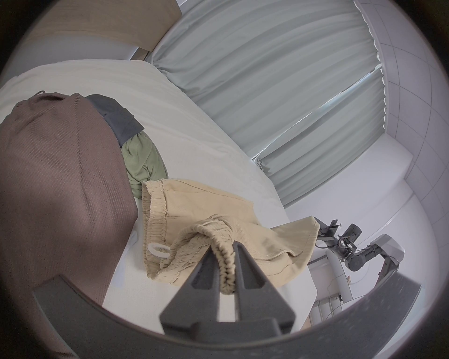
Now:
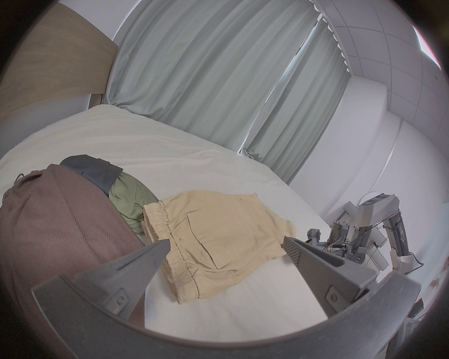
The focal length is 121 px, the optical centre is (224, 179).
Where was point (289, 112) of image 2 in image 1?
[314, 142]
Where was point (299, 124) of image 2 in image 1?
[318, 157]
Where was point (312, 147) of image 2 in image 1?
[321, 183]
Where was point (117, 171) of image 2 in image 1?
[138, 128]
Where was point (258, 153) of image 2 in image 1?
[269, 168]
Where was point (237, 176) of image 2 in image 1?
[243, 180]
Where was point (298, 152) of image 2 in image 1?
[306, 182]
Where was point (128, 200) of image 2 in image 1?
[139, 160]
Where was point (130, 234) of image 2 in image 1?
[128, 193]
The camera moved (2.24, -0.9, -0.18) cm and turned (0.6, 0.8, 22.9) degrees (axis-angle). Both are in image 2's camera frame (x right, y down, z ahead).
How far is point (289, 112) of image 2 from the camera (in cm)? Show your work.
Same point in image 1: (314, 142)
Lens distortion: too large to triangulate
Estimated depth ≈ 126.7 cm
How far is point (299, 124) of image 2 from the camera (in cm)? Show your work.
Same point in image 1: (318, 157)
Lens distortion: too large to triangulate
Estimated depth ≈ 148.0 cm
